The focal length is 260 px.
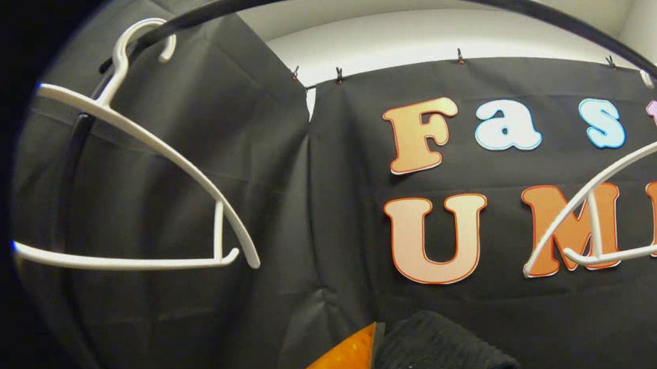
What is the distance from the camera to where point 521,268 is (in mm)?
508

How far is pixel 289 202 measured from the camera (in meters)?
0.826

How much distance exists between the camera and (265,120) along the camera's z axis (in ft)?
2.605

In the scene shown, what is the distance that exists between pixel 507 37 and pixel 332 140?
1176mm

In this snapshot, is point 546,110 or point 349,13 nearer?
point 546,110

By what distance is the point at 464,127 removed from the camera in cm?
73.3

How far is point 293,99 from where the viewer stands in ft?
3.130

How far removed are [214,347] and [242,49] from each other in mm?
927

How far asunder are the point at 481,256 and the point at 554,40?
4.584 feet

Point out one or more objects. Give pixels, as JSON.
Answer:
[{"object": "garment", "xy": [432, 366]}]

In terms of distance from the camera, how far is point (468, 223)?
63.5 cm

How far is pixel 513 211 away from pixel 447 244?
0.225m

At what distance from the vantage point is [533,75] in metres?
0.635

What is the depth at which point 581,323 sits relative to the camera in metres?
0.340

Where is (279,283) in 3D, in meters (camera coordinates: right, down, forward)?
(-0.161, 0.327, 0.708)

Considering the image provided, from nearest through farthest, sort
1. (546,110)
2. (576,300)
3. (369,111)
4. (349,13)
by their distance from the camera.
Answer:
(576,300), (546,110), (369,111), (349,13)

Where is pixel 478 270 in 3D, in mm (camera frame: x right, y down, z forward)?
(407, 272, 578)

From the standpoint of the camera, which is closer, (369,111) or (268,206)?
(268,206)
